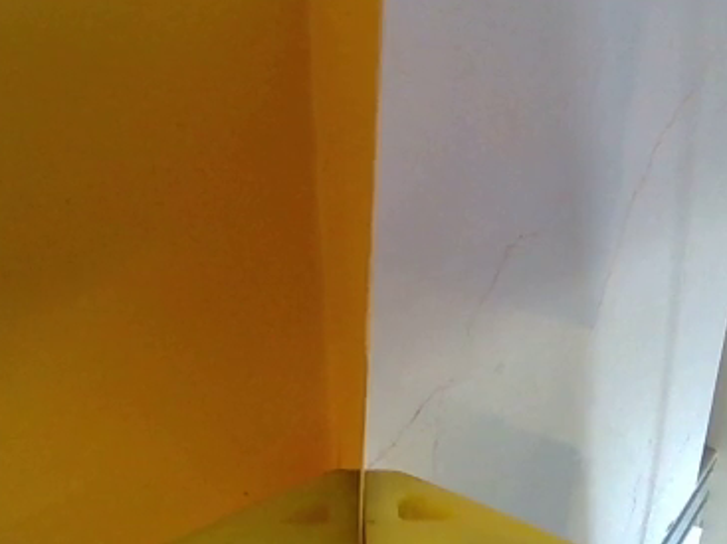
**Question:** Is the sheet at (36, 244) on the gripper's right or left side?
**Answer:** Left, judging by the image.

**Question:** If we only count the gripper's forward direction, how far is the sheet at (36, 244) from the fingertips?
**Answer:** Around 2.6 cm to go.

